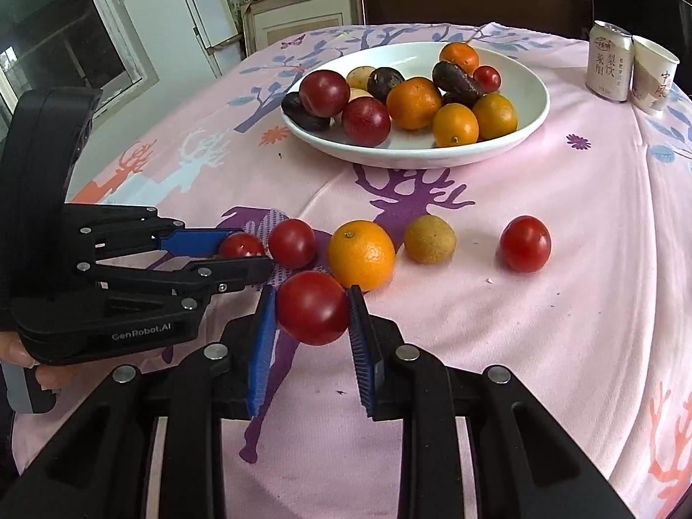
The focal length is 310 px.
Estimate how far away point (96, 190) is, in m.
0.351
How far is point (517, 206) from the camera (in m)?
0.170
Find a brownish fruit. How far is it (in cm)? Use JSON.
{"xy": [429, 245], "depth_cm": 15.1}
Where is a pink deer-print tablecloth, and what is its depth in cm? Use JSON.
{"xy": [560, 325], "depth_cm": 11.3}
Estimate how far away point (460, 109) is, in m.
0.188
